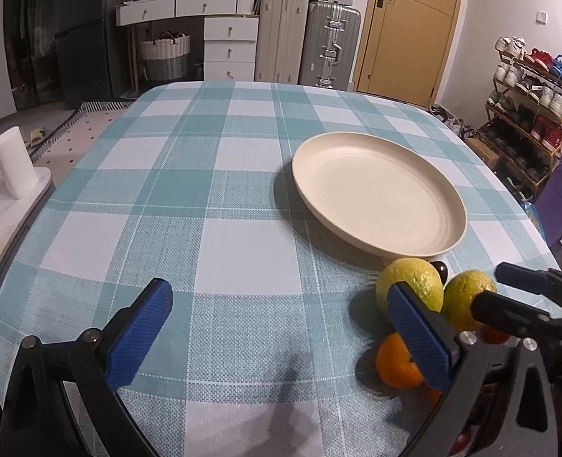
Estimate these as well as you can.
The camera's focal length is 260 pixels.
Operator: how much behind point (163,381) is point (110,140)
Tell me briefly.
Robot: The difference in camera distance, point (110,140) minus point (163,381), is 16 cm.
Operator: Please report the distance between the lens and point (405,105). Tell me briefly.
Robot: Point (405,105) has a depth from the camera of 53 cm.
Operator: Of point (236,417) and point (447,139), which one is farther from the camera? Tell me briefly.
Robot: Of the pair point (447,139) and point (236,417), the one farther out is point (447,139).
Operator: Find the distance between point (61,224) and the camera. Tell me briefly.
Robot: Seen from the camera, point (61,224) lies at a depth of 18 cm.
